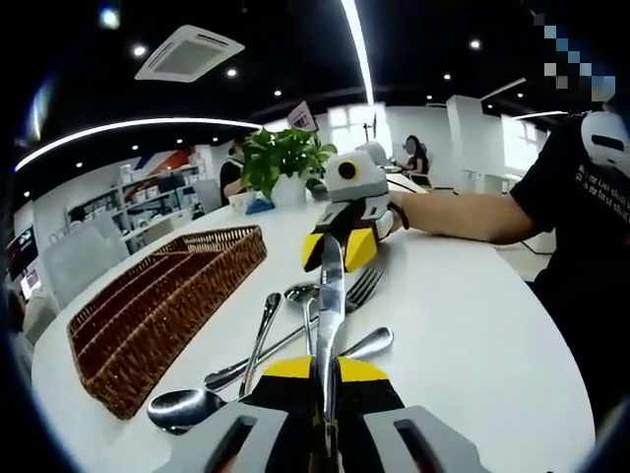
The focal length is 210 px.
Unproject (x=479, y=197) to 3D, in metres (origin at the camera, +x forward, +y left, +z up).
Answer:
(0.284, -0.269, 0.103)

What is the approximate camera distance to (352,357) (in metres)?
0.141

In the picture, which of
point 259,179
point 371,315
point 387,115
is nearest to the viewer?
point 371,315

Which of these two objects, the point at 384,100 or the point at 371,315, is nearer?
the point at 371,315

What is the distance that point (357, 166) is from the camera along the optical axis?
241mm

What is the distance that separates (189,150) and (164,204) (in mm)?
1987

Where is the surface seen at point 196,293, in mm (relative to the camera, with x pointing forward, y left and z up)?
(195, 144, -41)

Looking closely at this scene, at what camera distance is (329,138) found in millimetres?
4278

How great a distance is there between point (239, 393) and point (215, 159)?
6.193 m

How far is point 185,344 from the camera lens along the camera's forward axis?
0.167 m

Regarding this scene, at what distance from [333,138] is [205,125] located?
3.169m

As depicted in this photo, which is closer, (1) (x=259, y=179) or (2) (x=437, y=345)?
(2) (x=437, y=345)

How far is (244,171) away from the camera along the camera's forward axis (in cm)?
65.5

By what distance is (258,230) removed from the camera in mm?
327

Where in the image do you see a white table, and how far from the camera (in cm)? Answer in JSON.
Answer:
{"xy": [472, 325], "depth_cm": 14.2}

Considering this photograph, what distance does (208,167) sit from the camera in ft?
14.966

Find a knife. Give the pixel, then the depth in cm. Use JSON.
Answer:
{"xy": [330, 305], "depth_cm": 13.9}

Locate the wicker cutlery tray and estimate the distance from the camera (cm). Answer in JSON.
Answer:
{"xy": [162, 305], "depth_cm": 14.9}

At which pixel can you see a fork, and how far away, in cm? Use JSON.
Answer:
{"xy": [360, 289], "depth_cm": 21.5}

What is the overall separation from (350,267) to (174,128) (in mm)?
5383

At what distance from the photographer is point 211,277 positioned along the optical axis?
221 mm
